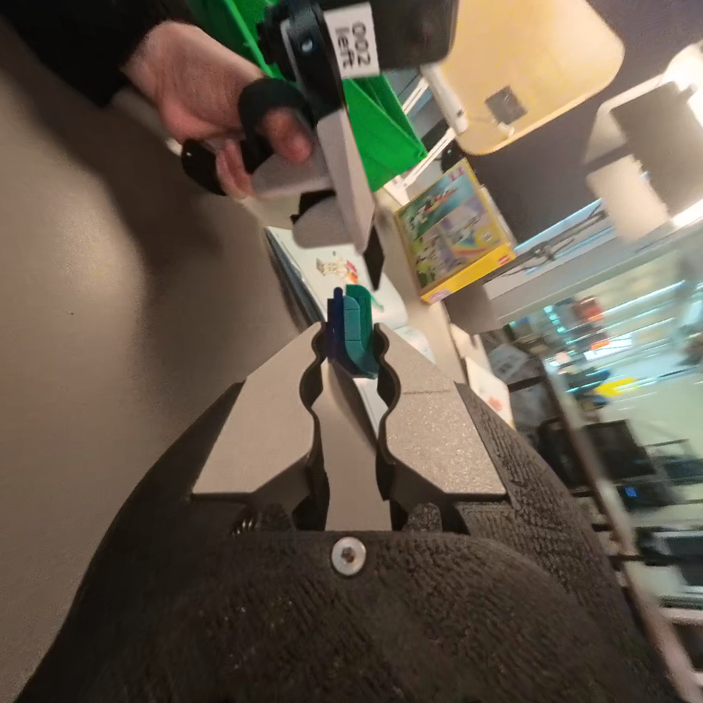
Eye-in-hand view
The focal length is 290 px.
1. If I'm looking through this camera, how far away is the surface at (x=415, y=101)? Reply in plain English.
The distance between the lens and the surface at (x=415, y=101) is 618 millimetres.
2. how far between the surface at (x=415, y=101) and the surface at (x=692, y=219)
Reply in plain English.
Taking depth into account, the surface at (x=415, y=101) and the surface at (x=692, y=219) are 525 millimetres apart.
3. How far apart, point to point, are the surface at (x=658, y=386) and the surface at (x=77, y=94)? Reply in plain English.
The direct distance between the surface at (x=658, y=386) and the surface at (x=77, y=94) works out to 6579 millimetres.
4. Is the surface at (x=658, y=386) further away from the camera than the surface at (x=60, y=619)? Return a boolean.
True
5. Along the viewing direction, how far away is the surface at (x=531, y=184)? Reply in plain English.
The depth of the surface at (x=531, y=184) is 1753 millimetres.
